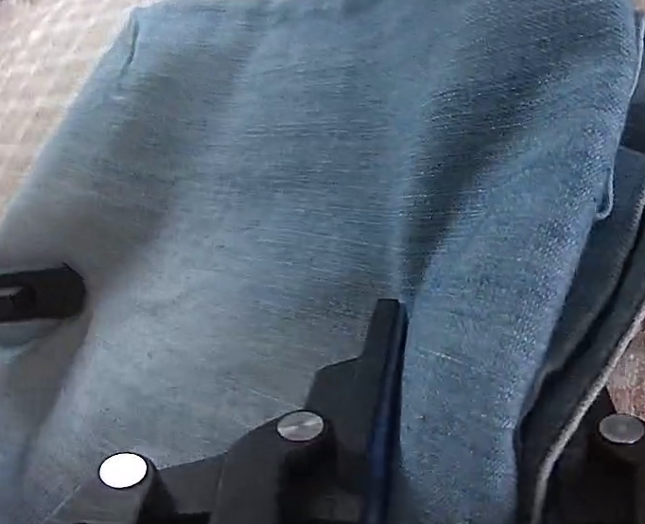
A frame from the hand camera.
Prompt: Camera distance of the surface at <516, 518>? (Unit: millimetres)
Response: The surface at <516, 518> sits about 77mm away.

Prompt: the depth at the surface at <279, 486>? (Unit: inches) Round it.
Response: Looks like 3in.

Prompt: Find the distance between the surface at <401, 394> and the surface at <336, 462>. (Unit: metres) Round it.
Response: ~0.02m

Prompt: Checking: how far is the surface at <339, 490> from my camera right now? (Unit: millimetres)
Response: I'd say 77mm.

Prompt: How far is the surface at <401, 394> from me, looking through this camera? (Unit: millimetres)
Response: Its depth is about 92mm.

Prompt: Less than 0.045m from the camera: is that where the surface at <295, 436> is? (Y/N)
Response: N

